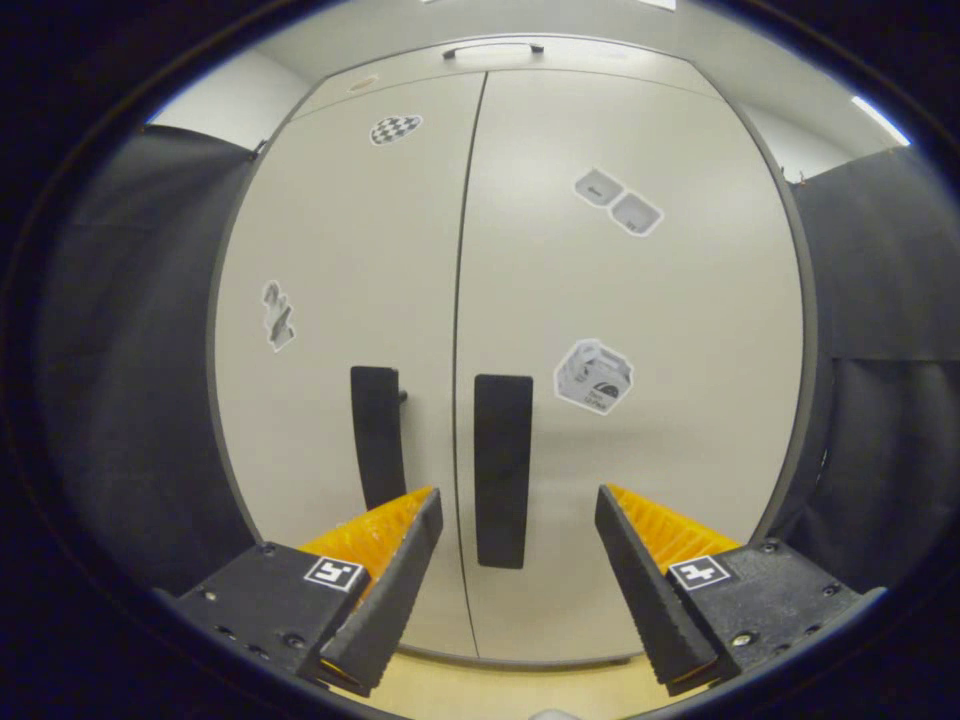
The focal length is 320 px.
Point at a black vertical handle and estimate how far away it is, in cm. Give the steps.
Position in the image: (505, 391)
Edge pixels: (475, 472), (528, 472)
Apparent size = 528 - 475 = 53 px
True size ≈ 3.0 cm
Distance from the camera = focal length · true size / apparent size = 320 · 3.0 / 53 = 18.1 cm
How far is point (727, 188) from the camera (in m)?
0.171
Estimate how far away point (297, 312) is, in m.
0.201
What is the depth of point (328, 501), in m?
0.215
